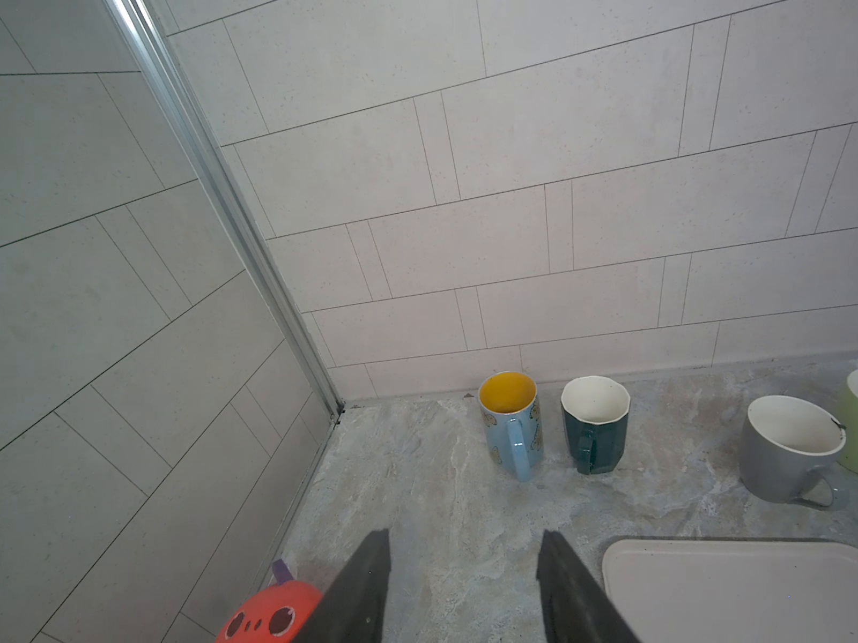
Were both items moved onto the same ray from the camera without changing their distances, which would be the occluder, the teal mug at (506, 396) or the red plush toy?
A) the red plush toy
B) the teal mug
Answer:
A
Which side of the dark green mug at (596, 398), left or right in the image, would need padding to protect it from a sideways knock against the red plush toy?
A) left
B) right
Answer:
A
Which would a lidar pulse from the camera bounce back from later: the red plush toy or the teal mug at (506, 396)?
A) the red plush toy
B) the teal mug
Answer:
B
If a vertical line swept across the image from left to right, which would it hit last: the red plush toy or the teal mug at (506, 396)?
A) the red plush toy
B) the teal mug
Answer:
B
Turning the image 90 degrees counterclockwise, in which half would the dark green mug at (596, 398) land, bottom or top?
A) bottom
B) top
Answer:
B
